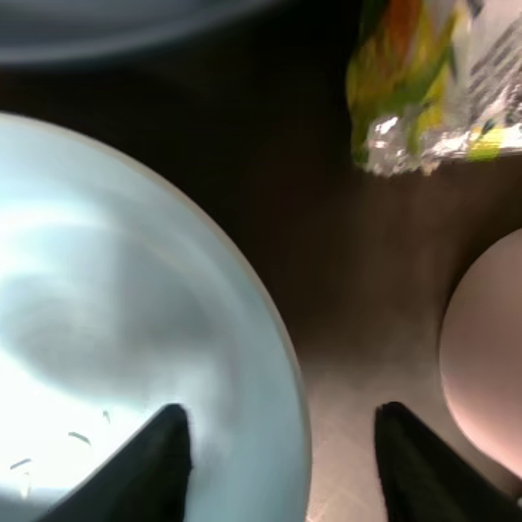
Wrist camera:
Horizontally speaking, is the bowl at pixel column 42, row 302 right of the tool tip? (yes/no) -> No
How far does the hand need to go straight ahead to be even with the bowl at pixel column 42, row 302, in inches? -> 1 in
